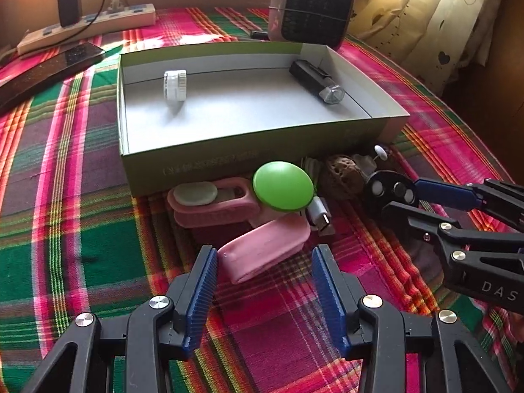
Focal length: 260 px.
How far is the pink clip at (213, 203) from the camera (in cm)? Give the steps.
Real size ≈ 4.2 cm
Edge pixels: (174, 212), (254, 195)
Apparent size = √((254 - 174)² + (212 - 195)²) = 82 px
Distance from the camera = focal length · real size / apparent size = 260 · 4.2 / 82 = 13.3 cm
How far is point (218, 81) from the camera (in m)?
0.244
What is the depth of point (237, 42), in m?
0.239
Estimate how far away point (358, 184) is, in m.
0.165
